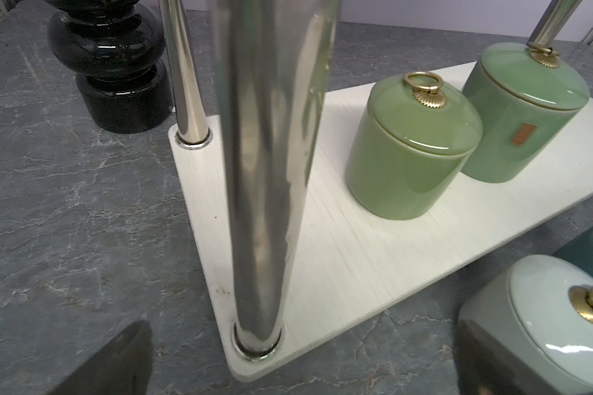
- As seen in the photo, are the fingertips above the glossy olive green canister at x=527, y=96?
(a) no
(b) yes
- (a)
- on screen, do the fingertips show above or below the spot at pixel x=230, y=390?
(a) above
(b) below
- (a)
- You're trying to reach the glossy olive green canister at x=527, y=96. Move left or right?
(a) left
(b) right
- (b)
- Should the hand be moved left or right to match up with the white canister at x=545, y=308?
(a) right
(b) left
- (a)
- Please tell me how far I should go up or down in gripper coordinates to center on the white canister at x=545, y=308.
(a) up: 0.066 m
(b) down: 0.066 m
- (b)
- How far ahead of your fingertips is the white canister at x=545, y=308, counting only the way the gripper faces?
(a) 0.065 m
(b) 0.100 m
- (a)
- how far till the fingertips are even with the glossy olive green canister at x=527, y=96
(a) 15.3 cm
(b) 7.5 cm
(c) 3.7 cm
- (a)
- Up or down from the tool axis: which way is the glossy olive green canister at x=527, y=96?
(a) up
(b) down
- (a)
